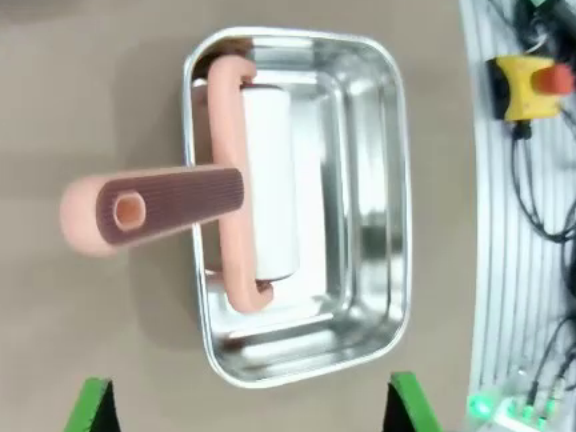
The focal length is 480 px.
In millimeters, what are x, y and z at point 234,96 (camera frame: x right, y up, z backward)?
(-26, 59, -233)

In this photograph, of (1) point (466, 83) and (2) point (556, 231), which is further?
(2) point (556, 231)

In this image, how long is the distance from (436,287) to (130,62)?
27.4cm

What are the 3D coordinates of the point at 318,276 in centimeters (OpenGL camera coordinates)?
(2.0, -4.0, -32.2)

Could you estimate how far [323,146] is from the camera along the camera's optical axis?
0.316m

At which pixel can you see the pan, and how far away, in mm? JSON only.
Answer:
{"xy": [372, 194], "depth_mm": 305}

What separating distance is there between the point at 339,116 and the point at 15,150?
0.661 ft

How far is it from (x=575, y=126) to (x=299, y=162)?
575mm

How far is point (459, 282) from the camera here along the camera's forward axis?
378 millimetres

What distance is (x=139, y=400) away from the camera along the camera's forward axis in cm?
27.6

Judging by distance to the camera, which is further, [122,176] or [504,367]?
[504,367]

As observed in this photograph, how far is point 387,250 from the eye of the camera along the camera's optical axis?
0.295m

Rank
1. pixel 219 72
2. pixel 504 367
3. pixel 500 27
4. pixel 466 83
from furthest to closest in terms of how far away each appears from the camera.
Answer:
1. pixel 504 367
2. pixel 500 27
3. pixel 466 83
4. pixel 219 72

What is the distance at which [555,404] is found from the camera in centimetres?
59.9

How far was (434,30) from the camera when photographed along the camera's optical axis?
349mm

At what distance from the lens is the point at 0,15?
0.228m

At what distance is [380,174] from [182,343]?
16.1 cm

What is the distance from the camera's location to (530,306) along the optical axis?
2.111ft
